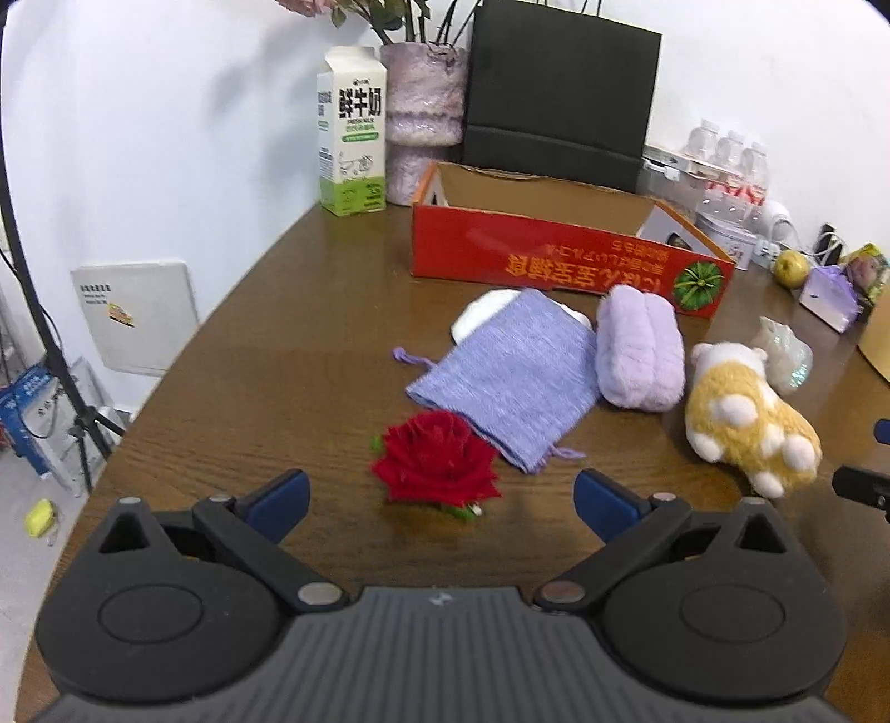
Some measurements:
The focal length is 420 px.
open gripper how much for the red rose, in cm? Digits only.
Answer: 5
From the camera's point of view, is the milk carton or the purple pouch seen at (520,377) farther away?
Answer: milk carton
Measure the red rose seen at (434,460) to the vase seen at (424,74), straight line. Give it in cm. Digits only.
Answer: 49
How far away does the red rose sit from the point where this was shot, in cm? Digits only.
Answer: 18
